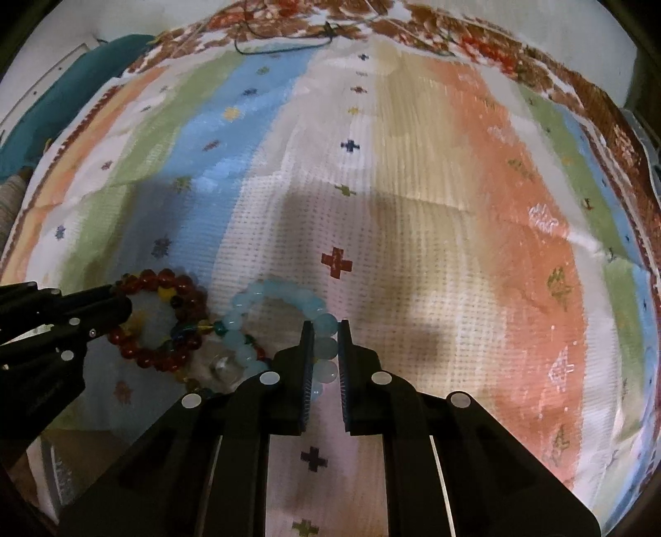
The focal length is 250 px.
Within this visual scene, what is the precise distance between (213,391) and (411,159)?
8.79 inches

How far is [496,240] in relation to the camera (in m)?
0.161

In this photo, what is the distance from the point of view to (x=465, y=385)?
124 millimetres

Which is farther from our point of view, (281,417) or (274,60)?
(274,60)

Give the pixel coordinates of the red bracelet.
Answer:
(165, 281)

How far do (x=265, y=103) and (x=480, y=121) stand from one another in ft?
0.847

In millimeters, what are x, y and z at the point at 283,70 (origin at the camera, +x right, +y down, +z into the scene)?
(-66, -282, 273)

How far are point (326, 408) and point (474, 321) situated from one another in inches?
4.04

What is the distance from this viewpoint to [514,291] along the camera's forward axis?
14.5 cm

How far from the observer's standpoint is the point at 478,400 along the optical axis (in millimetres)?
120

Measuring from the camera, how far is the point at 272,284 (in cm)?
14.9

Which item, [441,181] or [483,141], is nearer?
[441,181]

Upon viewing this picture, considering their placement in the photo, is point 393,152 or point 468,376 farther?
point 393,152

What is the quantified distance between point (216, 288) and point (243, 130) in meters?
0.163

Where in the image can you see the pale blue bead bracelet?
(265,293)

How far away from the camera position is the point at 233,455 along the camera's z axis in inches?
1.81

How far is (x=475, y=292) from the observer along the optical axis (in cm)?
14.5

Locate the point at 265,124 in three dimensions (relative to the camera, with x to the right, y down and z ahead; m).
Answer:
(-0.064, -0.144, 0.217)

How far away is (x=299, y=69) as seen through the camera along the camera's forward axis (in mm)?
272
